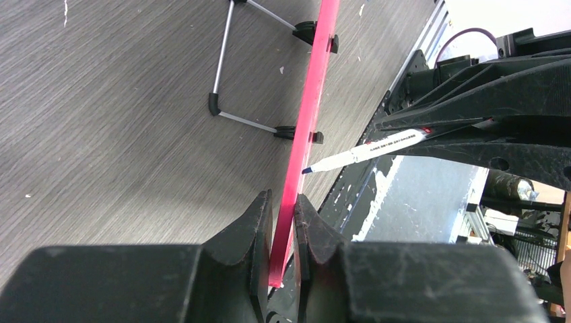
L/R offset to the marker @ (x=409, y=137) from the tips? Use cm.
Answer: right by 8.0
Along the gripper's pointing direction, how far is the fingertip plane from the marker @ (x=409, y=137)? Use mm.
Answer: 47
